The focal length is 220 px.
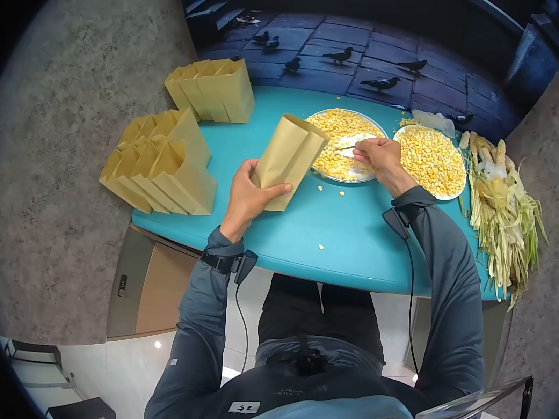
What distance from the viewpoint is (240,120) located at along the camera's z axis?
0.591m

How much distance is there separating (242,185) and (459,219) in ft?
1.785

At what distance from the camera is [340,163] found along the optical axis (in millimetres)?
506

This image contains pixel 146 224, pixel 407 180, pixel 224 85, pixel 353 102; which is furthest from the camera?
pixel 353 102

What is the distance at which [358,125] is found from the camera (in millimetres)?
543

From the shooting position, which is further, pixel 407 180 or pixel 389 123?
pixel 389 123

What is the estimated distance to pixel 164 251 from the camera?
73.4 cm

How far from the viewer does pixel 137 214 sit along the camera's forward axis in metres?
0.526

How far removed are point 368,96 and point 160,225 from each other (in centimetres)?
74.2

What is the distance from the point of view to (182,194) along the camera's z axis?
40.5 cm

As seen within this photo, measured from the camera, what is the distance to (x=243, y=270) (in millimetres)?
407

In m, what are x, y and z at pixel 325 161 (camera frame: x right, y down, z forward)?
(0.110, -0.116, 0.502)

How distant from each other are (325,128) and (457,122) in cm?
49.5

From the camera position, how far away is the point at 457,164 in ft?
1.404

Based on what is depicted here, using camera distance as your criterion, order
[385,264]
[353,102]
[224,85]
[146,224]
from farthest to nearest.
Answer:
1. [353,102]
2. [146,224]
3. [224,85]
4. [385,264]

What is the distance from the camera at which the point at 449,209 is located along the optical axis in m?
0.436

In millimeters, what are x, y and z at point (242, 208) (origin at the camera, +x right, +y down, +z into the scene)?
(-66, -1, 374)

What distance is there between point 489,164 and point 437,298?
47.7cm

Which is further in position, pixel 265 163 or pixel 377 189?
pixel 377 189

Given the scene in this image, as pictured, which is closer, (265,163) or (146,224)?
(265,163)

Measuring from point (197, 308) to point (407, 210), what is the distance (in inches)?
17.45

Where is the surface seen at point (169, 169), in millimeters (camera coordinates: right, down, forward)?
(-227, -81, 393)

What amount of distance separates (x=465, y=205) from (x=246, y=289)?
1.043m
